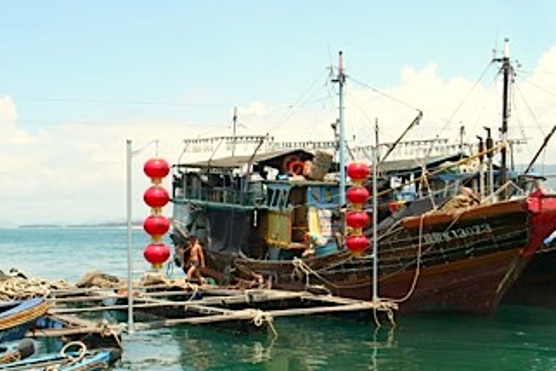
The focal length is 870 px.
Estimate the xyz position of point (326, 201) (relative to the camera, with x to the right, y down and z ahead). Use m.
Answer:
(1.38, 0.47, 24.50)

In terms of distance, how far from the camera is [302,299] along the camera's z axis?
20507mm

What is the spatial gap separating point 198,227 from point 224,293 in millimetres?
9244

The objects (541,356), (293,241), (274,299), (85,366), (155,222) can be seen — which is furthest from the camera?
(293,241)

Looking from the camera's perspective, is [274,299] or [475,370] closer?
[475,370]

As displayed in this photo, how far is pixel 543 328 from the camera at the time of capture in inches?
790

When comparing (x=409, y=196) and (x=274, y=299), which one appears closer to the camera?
(x=274, y=299)

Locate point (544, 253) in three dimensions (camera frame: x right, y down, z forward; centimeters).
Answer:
(713, 183, 2300)

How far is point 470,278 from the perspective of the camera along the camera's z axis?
807 inches

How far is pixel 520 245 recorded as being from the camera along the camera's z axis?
760 inches

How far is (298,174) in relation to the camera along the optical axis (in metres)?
25.7

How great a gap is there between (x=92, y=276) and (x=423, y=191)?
9751 millimetres

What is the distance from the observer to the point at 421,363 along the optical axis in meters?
15.6

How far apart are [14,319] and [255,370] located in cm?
449

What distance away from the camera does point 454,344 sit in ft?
58.0

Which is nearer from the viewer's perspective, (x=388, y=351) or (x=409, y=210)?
(x=388, y=351)

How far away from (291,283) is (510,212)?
6562 mm

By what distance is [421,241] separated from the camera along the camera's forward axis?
20.5 meters

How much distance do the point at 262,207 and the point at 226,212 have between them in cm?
297

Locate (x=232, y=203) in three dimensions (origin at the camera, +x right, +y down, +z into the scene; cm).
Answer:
(-137, 56, 2660)

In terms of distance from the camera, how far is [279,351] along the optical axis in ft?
58.0

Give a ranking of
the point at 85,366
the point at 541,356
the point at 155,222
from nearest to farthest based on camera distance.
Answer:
the point at 85,366 → the point at 155,222 → the point at 541,356

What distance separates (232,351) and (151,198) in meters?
5.24
